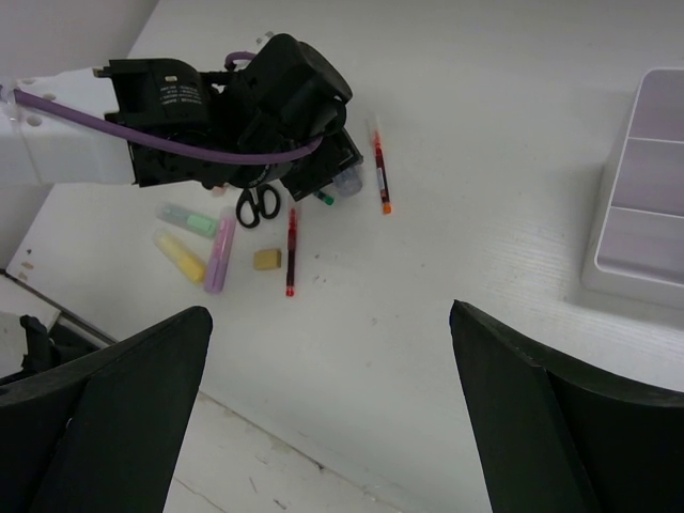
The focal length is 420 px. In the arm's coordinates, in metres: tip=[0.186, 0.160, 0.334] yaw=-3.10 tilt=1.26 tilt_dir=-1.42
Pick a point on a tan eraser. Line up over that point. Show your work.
Tan eraser: at (267, 259)
Where the gripper would land: (441, 384)
Error right in the picture ≈ -0.198 m
Error up in the picture ≈ 0.155 m
Picture right, in the arm's axes = (cos(yaw), sin(yaw)) = (cos(-3.10), sin(-3.10)) = (-0.999, -0.042)
Picture up, in the arm's axes = (-sin(yaw), cos(yaw)) = (0.042, -0.999)
Move = error right × picture right + error up × picture up = -0.198 × (-0.999, -0.042) + 0.155 × (0.042, -0.999) = (0.204, -0.147) m
New position = tip + move = (0.186, 0.160) + (0.204, -0.147) = (0.390, 0.013) m
Length of the move = √(0.204² + (-0.147)²) = 0.251 m
Already lined up (within 0.02 m)? 0.251 ≥ 0.02, so no
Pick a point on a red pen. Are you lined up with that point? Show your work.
Red pen: at (293, 211)
Where the gripper would land: (441, 384)
Error right in the picture ≈ -0.166 m
Error up in the picture ≈ 0.218 m
Picture right, in the arm's axes = (cos(yaw), sin(yaw)) = (cos(-3.10), sin(-3.10)) = (-0.999, -0.042)
Picture up, in the arm's axes = (-sin(yaw), cos(yaw)) = (0.042, -0.999)
Move = error right × picture right + error up × picture up = -0.166 × (-0.999, -0.042) + 0.218 × (0.042, -0.999) = (0.175, -0.211) m
New position = tip + move = (0.186, 0.160) + (0.175, -0.211) = (0.361, -0.051) m
Length of the move = √(0.175² + (-0.211)²) = 0.274 m
Lined up (within 0.02 m)? 0.274 ≥ 0.02, so no
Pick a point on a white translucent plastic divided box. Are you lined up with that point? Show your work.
White translucent plastic divided box: at (635, 251)
Where the gripper would land: (441, 384)
Error right in the picture ≈ 0.190 m
Error up in the picture ≈ 0.109 m
Picture right, in the arm's axes = (cos(yaw), sin(yaw)) = (cos(-3.10), sin(-3.10)) = (-0.999, -0.042)
Picture up, in the arm's axes = (-sin(yaw), cos(yaw)) = (0.042, -0.999)
Move = error right × picture right + error up × picture up = 0.190 × (-0.999, -0.042) + 0.109 × (0.042, -0.999) = (-0.185, -0.117) m
New position = tip + move = (0.186, 0.160) + (-0.185, -0.117) = (0.001, 0.043) m
Length of the move = √((-0.185)² + (-0.117)²) = 0.219 m
Lined up (within 0.02 m)? 0.219 ≥ 0.02, so no
